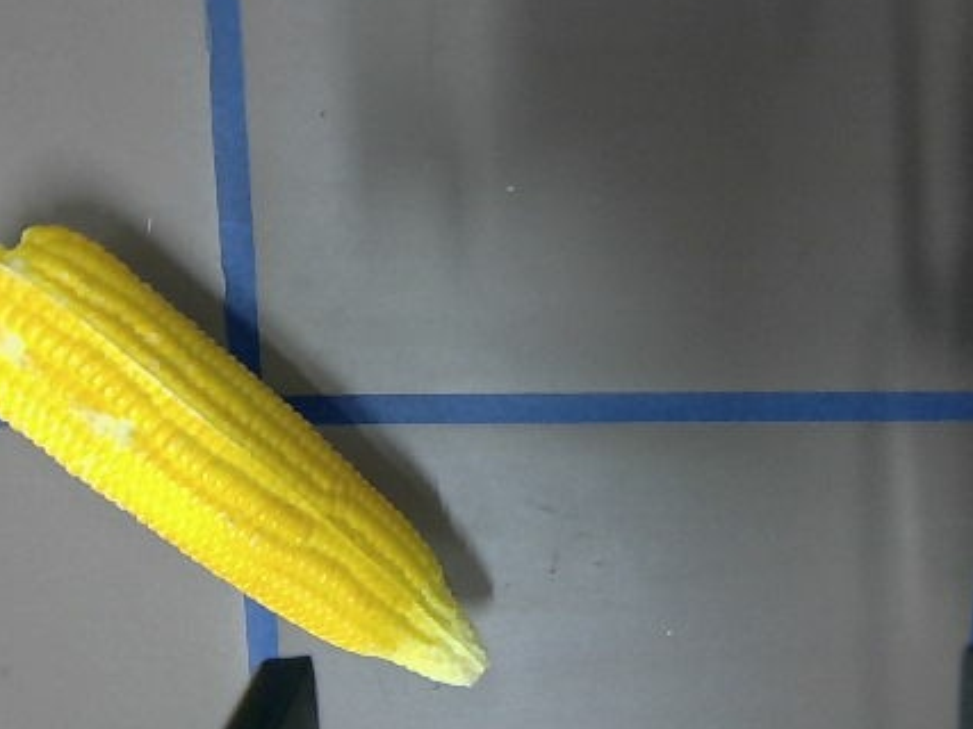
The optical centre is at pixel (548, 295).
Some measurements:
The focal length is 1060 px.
[request] The corn's position minus the fingertip position, in camera axes x right, y down, z forward, units of cm: what is it?
[reply] -14.0, -4.7, 11.3
